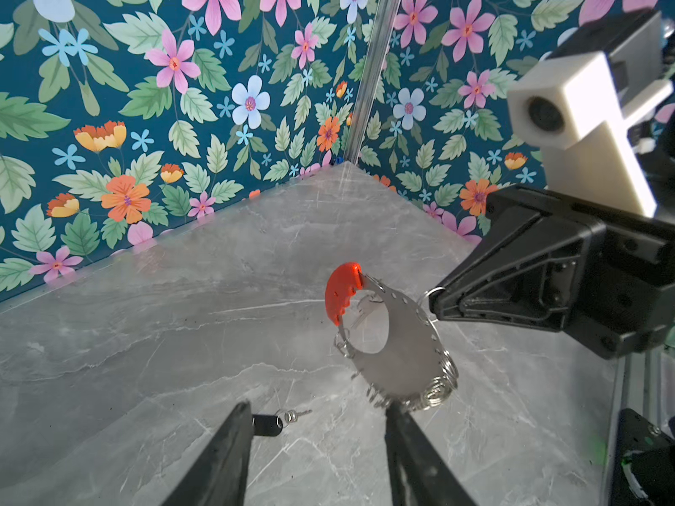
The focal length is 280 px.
**Question:** How far into the scene is the black key at pixel 266,426, counting from the camera?
A: 13.5 inches
B: 20.0 inches
**Answer:** A

**Question:** How far apart are the table at pixel 107,349 and the point at 216,130 in real space, point to point?
A: 29.6 inches
B: 14.7 inches
**Answer:** B

**Question:** Work out how far the point at 114,431 is from the camera's viewpoint.
A: 23.2 inches
B: 12.1 inches
C: 44.5 inches
D: 6.3 inches
**Answer:** B

